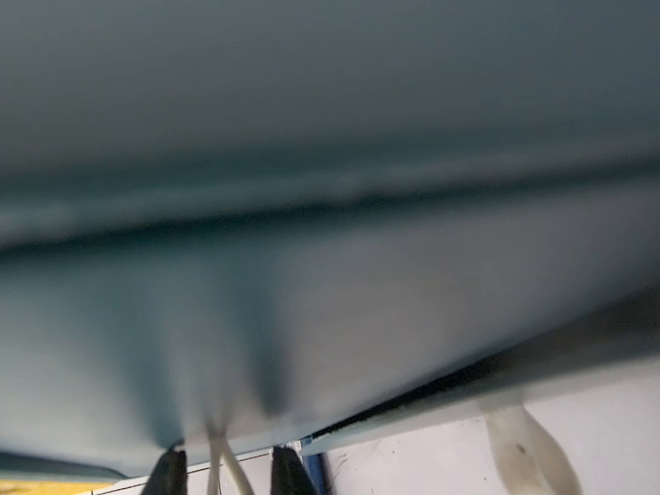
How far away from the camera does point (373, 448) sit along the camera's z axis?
283mm

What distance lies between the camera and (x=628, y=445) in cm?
13.4

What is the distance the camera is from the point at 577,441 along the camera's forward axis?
148 millimetres

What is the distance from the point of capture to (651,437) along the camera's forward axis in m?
0.128

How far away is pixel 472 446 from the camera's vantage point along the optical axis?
19.2 centimetres
